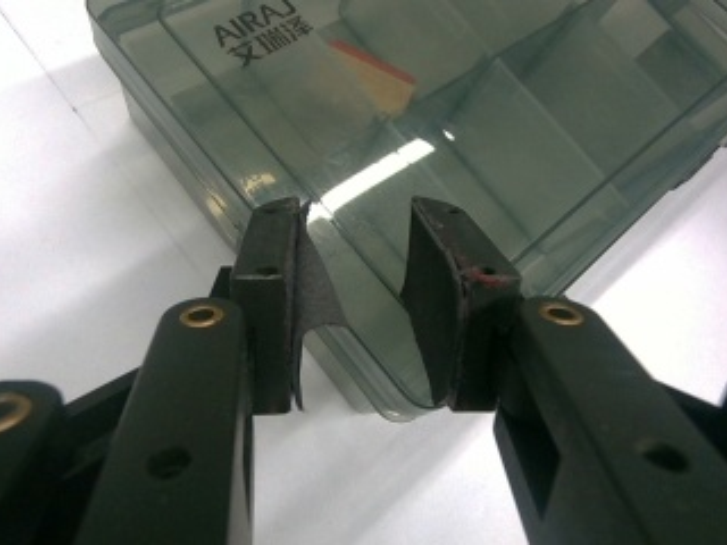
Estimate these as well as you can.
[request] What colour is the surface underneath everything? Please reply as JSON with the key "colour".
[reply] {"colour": "white"}
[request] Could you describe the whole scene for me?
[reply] Two dark gripper jaws reach in from the bottom of the view, open around the corner of a translucent plastic case with compartments. The case rests on a white surface and has printed lettering on its lid, with a bright reflection nearby. A small orange and red item can be seen through the lid.
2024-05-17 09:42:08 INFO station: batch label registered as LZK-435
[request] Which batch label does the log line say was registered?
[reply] The registered batch label is LZK-435.
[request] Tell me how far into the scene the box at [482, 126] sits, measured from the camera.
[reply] 17.7 centimeters
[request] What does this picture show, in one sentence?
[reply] It shows an open robotic gripper positioned at the corner of a clear, grey-green plastic organiser on a white surface.
